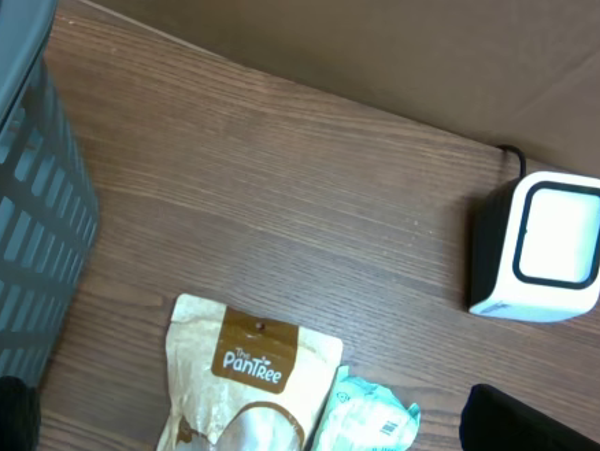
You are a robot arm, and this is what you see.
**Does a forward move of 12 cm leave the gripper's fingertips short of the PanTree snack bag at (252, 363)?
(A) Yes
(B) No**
(A)

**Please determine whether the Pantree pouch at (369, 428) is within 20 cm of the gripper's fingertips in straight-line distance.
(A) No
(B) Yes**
(A)

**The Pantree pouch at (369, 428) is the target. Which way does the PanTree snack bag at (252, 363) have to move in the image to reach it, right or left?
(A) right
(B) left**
(A)

